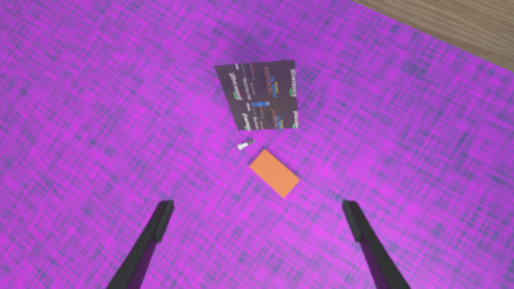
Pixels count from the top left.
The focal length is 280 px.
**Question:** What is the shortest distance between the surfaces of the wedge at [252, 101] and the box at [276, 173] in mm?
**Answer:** 22

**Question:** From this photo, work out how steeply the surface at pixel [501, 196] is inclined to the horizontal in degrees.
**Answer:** 0

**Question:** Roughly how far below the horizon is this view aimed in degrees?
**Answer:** 76

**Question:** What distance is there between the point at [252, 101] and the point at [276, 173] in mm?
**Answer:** 81

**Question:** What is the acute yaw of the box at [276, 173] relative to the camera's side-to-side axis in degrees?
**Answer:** 42

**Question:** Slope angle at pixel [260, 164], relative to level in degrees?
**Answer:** 0

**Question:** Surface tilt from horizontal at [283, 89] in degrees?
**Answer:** 69

